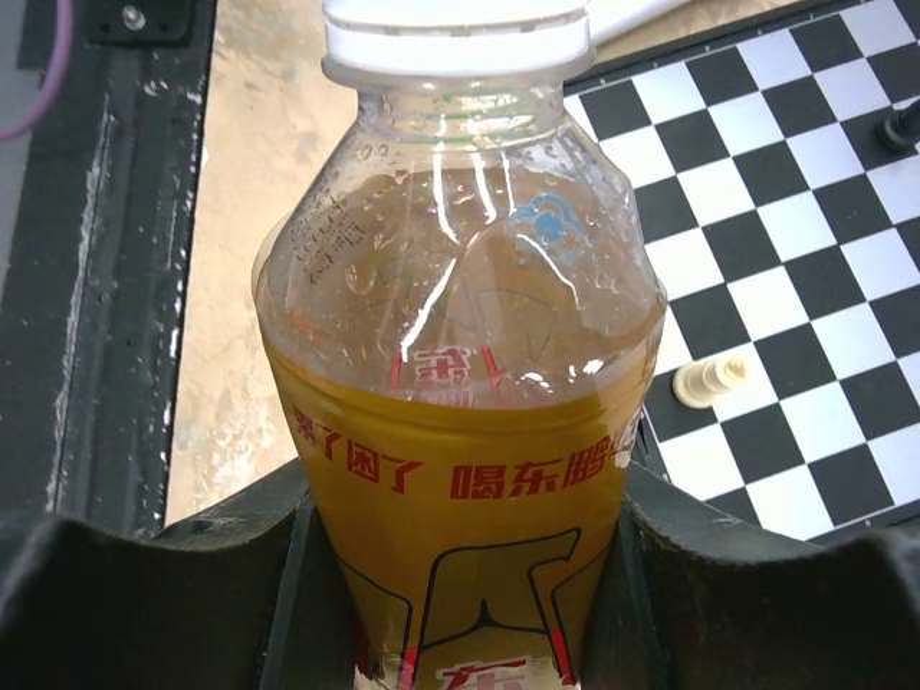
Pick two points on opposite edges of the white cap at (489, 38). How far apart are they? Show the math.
Actual size: about 2.9 cm
Opposite edges: (327, 38), (590, 38)
Apparent size = 590 - 327 = 263 px
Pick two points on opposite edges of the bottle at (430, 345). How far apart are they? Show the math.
Actual size: about 5.0 cm
Opposite edges: (265, 345), (657, 345)
Apparent size = 657 - 265 = 392 px
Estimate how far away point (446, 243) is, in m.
0.06
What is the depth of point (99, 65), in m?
0.38
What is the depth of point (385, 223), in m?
0.06
